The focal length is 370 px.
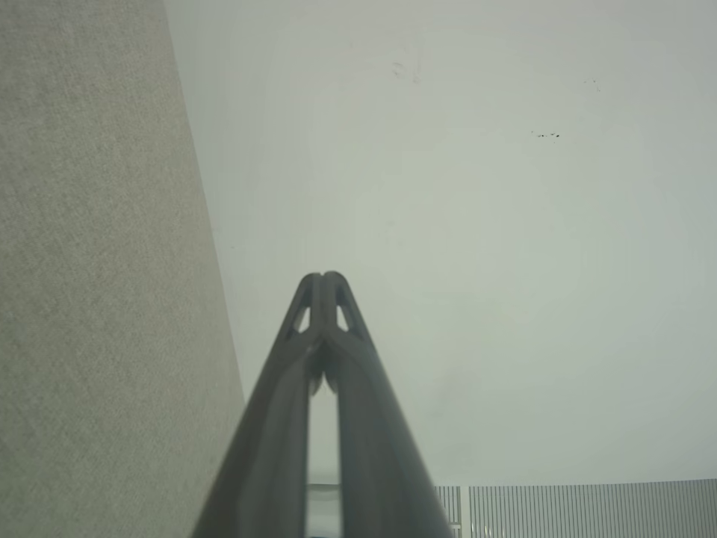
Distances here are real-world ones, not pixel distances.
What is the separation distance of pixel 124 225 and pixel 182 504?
0.249m

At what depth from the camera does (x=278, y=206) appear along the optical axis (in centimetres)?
55.9

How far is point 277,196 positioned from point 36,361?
0.423 meters

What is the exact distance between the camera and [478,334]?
71.7cm

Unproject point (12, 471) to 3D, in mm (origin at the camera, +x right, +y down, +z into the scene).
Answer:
(-152, 90, 147)

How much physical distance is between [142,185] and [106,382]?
0.418 ft

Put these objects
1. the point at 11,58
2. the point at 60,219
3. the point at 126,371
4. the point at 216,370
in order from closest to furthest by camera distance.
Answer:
the point at 11,58 → the point at 60,219 → the point at 126,371 → the point at 216,370

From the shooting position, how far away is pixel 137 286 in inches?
9.19

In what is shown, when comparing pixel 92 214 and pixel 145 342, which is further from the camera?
pixel 145 342

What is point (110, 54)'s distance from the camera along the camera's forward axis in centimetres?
19.9

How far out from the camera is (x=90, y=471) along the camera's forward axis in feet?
0.641

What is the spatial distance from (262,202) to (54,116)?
392mm

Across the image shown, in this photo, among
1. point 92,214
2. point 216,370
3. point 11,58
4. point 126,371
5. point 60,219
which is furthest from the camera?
point 216,370

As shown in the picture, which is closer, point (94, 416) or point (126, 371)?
point (94, 416)

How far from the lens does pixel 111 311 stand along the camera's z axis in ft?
0.682

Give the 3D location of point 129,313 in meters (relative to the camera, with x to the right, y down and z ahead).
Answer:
(-0.147, 0.029, 0.226)

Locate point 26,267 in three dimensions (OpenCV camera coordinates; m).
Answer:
(-0.147, -0.001, 0.150)

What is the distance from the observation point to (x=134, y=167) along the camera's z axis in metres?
0.228

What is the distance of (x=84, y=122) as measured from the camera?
0.591 ft

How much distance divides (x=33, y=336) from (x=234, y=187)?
16.17 inches

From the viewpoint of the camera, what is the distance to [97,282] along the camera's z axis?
0.195 meters

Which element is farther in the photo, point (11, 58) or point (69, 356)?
point (69, 356)
